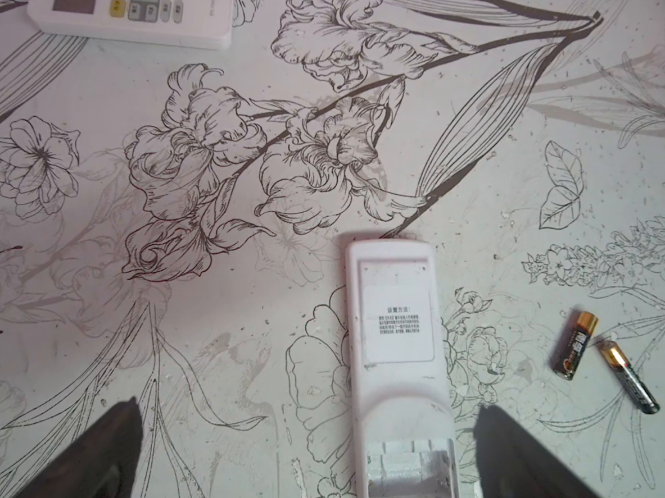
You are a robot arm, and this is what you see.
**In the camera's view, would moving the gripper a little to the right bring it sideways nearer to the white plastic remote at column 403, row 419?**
yes

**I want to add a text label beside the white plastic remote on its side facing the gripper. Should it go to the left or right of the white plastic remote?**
left

